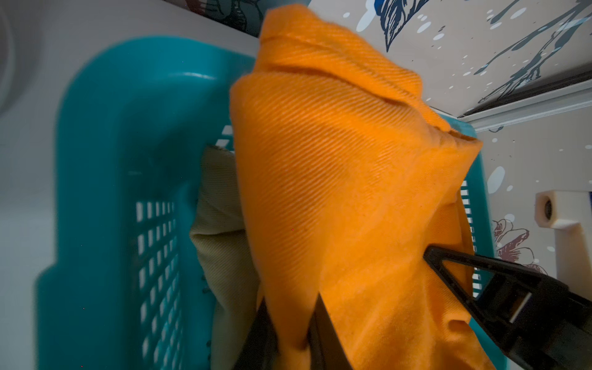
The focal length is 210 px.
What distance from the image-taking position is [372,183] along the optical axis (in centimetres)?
9.2

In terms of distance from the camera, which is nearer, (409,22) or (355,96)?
(355,96)

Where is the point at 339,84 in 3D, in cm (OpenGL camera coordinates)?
(1.6, 3.2, -7.2)

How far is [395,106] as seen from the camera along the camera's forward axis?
87mm

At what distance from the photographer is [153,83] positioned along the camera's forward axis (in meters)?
0.067

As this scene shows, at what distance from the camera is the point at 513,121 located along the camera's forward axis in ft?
1.625

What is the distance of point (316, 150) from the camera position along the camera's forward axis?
69 mm

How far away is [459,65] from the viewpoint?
13.66 inches

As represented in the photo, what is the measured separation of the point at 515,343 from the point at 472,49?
35.9 centimetres

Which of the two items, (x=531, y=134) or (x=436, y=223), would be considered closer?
(x=436, y=223)

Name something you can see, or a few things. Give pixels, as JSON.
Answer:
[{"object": "tan pants", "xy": [221, 224]}]

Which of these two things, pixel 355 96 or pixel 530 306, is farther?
pixel 530 306

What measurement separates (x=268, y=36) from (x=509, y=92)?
67.7 centimetres

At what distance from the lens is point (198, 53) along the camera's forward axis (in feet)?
0.231

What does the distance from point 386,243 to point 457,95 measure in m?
0.473

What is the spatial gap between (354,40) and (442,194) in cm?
14.9

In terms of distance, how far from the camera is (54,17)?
0.130m

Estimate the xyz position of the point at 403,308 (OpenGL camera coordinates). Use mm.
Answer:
(88, -95, -165)
